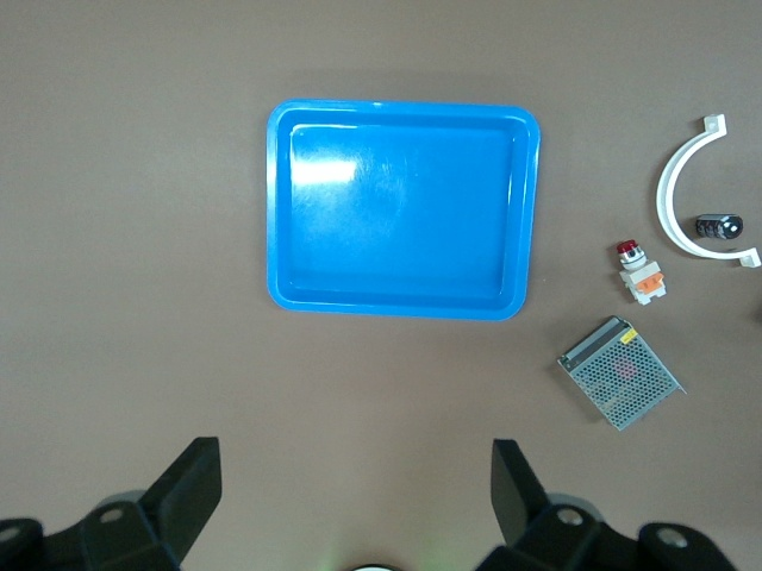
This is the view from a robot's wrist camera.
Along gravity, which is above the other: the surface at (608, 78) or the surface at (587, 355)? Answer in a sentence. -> The surface at (587, 355) is higher.
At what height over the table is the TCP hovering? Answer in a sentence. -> I'd estimate 46.5 centimeters.
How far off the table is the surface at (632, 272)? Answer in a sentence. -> Its height is 2.4 centimeters.
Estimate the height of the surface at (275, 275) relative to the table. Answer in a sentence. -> It's 3.0 centimeters up.
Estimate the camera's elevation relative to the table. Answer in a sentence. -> The camera is at 61.5 centimeters.
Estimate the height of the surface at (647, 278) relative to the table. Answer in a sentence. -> It's 2.8 centimeters up.
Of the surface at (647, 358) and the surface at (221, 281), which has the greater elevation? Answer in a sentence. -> It's the surface at (647, 358).
